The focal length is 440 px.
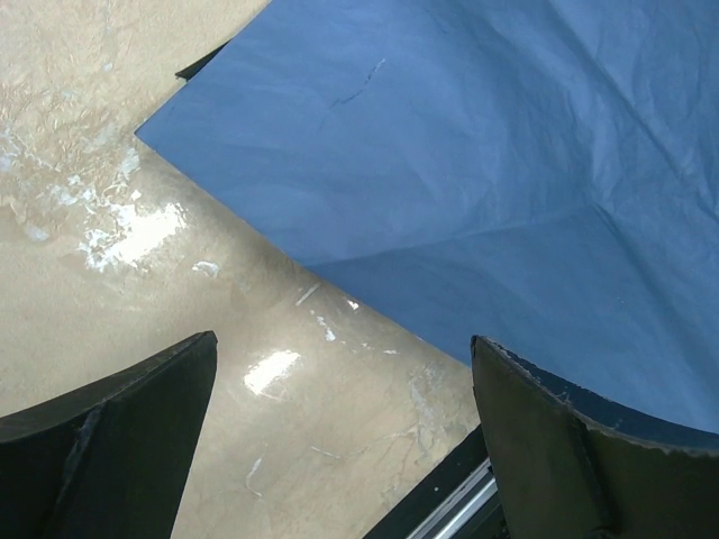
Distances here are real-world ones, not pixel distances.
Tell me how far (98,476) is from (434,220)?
0.749 feet

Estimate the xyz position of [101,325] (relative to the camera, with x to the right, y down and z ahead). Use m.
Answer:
(-0.151, 0.030, 0.247)

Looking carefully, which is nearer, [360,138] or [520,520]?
[520,520]

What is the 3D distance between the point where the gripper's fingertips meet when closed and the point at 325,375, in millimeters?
148

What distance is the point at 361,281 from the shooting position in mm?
251

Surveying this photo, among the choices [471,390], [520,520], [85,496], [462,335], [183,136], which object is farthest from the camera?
[471,390]

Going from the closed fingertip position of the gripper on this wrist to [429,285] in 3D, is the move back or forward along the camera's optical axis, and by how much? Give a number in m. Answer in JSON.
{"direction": "forward", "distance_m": 0.113}

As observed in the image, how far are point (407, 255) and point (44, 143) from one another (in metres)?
0.209

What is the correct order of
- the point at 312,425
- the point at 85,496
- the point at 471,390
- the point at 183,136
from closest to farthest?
the point at 85,496
the point at 183,136
the point at 312,425
the point at 471,390

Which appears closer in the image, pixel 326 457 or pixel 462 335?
pixel 462 335

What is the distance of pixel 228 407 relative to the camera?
0.271 metres

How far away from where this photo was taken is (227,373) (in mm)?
270

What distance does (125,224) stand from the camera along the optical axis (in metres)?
0.248

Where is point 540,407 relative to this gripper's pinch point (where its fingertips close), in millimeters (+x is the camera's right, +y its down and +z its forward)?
(44, 4, -57)

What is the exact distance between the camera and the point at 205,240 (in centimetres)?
26.1

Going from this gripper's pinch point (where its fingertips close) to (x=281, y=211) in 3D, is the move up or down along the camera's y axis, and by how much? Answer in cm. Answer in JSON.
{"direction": "up", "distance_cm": 5.8}

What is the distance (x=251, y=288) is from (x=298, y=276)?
0.098 ft

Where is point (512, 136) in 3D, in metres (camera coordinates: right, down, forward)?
(0.102, -0.095, 0.305)

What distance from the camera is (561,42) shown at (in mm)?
321

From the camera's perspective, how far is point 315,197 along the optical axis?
0.250m

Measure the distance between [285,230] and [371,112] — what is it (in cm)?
9.2

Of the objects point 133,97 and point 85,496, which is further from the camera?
point 133,97

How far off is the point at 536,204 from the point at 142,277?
26.4 centimetres

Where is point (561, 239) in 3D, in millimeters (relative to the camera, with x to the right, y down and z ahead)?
(139, -24, 313)

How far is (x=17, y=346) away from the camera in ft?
0.774

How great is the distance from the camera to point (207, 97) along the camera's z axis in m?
0.235

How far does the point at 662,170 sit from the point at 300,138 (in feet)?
0.994
